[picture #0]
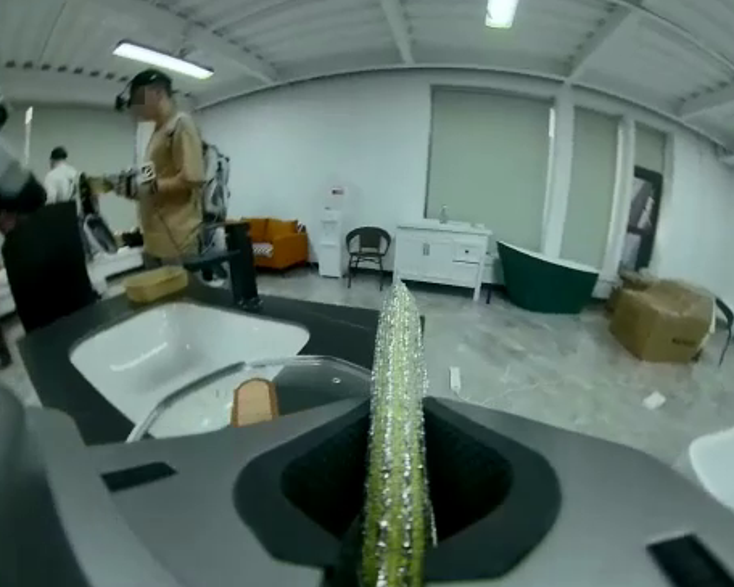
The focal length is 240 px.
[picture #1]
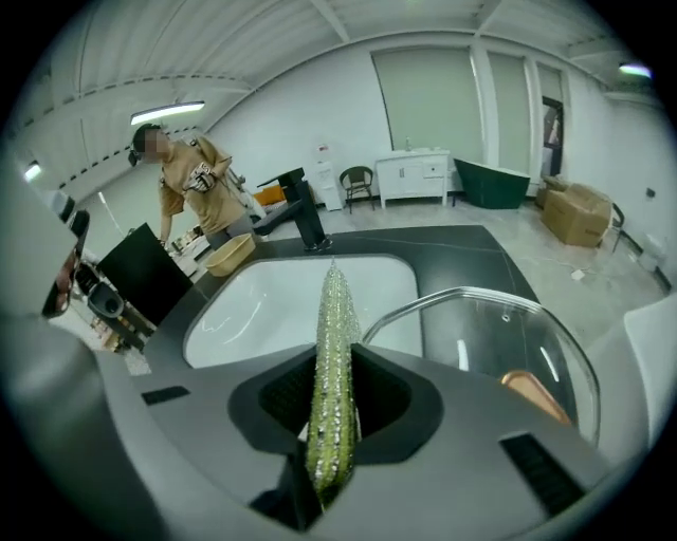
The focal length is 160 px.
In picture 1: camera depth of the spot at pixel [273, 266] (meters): 0.4
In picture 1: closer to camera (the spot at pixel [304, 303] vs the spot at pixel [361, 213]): spot at pixel [304, 303]
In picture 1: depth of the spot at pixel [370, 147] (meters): 2.3
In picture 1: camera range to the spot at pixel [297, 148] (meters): 2.6
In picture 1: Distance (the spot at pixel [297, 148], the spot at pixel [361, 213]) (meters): 1.8
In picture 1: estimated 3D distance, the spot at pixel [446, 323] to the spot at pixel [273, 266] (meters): 0.4
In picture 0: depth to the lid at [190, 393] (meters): 0.3
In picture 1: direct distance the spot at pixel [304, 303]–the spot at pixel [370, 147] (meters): 3.0
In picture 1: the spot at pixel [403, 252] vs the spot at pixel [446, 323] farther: spot at pixel [403, 252]
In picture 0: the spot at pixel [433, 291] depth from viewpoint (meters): 2.8
